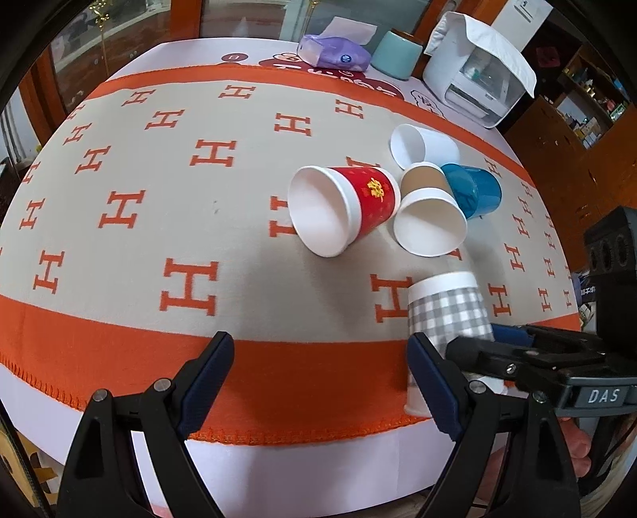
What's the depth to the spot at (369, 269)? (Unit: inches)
Somewhere near 8.5 in.
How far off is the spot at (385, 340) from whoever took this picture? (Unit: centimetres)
The spot at (385, 340) sits about 19.4 cm away.
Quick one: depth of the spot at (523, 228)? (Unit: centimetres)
The spot at (523, 228) sits about 34.6 cm away.
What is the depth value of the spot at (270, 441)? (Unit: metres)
That's 0.142 m.
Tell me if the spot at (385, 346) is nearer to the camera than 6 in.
no
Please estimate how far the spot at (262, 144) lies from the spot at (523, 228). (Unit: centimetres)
I get 47.8 cm.
